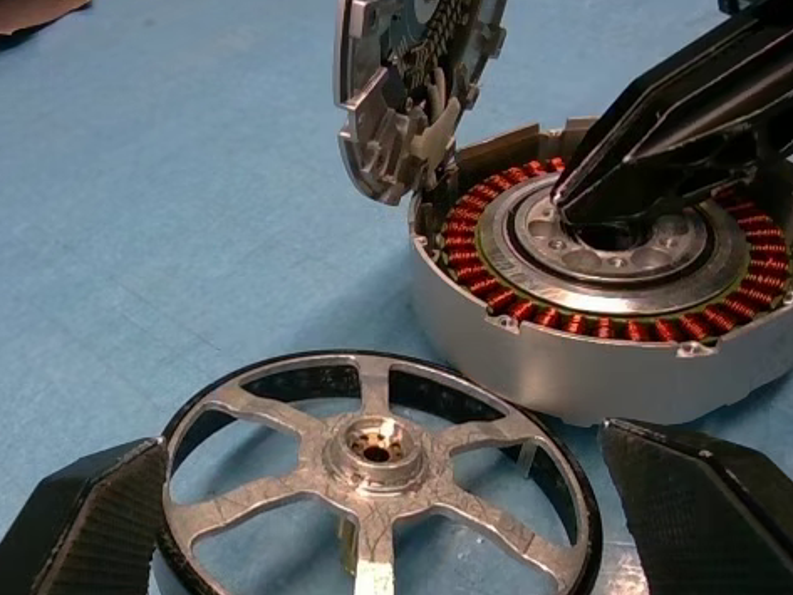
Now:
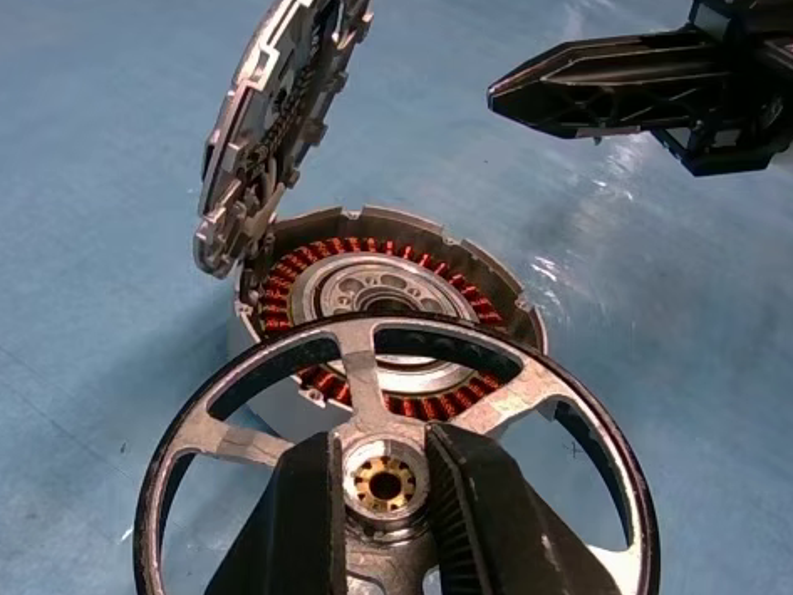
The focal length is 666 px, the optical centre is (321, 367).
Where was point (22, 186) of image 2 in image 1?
[214, 181]
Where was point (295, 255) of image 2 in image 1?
[485, 185]
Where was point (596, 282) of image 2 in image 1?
out of view
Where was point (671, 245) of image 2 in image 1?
out of view
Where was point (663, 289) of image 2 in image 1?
out of view
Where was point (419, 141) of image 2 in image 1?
[652, 52]
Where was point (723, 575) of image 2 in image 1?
out of view
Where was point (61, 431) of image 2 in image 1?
hidden
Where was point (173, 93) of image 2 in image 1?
hidden
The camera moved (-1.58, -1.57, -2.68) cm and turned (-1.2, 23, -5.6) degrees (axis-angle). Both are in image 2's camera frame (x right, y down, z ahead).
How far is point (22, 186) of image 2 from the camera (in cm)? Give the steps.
Match in image 1: (214, 181)
Lens distortion: small
With the camera's turn undone = (214, 181) rotated by (1.2, -23, 5.6) degrees = (-74, 109)
Disparity in x = -74 − 22 = -96 px
Pixels from centre = -74 − 321 = -395 px
Depth = (focal length × move right − pixels from centre × move ahead) / disparity = (666 × (-1.58) − (-395) × (-2.68)) / (-96) = (-1052.28 − 1058.6) / (-96) = -2110.88 / (-96) = 22.0 cm
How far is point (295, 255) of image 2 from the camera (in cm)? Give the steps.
Match in image 1: (485, 185)
Lens distortion: small
With the camera's turn undone = (485, 185) rotated by (1.2, -23, 5.6) degrees = (232, 177)
Disparity in y = 177 − 255 = -78 px
Pixels from centre = 177 − 367 = -190 px
Depth = (focal length × move down − pixels from centre × move ahead) / disparity = (666 × (-1.57) − (-190) × (-2.68)) / (-78) = (-1045.62 − 509.2) / (-78) = -1554.82 / (-78) = 19.9 cm
